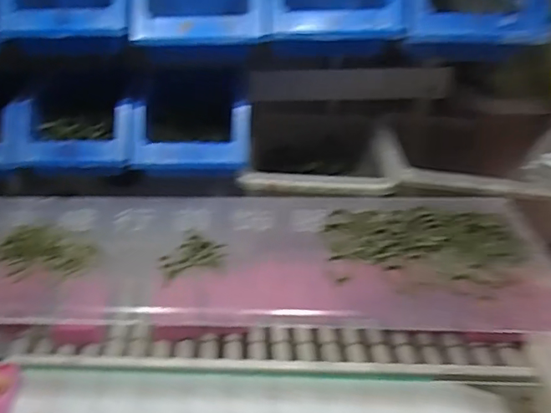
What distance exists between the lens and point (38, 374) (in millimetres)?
441

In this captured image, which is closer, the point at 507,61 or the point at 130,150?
the point at 130,150

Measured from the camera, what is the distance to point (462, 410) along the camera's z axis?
0.454m

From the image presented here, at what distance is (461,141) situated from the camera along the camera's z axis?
0.742 meters

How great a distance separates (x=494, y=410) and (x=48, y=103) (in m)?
0.537

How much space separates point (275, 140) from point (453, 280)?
323 millimetres

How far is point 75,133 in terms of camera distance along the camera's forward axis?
0.571m

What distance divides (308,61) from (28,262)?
1.421ft

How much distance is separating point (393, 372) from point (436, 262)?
0.373 ft

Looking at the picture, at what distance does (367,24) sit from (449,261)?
22.3cm

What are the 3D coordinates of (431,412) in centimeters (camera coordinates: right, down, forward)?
(12.3, 16.7, 44.5)

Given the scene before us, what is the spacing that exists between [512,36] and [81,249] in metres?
0.437

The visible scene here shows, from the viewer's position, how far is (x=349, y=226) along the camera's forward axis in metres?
0.490

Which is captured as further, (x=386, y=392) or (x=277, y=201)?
(x=277, y=201)

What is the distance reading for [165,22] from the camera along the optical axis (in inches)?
18.97

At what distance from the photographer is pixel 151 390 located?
44.8cm

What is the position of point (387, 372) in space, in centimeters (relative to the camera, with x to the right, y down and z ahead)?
(10.0, 15.2, 49.6)

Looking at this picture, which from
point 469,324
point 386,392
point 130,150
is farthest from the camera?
point 130,150

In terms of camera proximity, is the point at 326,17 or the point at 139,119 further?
the point at 139,119

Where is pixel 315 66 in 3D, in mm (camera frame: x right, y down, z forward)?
(49, -182, 688)

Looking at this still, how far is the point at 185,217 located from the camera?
0.508m

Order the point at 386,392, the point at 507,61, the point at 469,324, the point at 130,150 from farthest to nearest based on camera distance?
the point at 507,61 > the point at 130,150 > the point at 386,392 > the point at 469,324

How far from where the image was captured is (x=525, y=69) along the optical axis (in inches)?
26.17
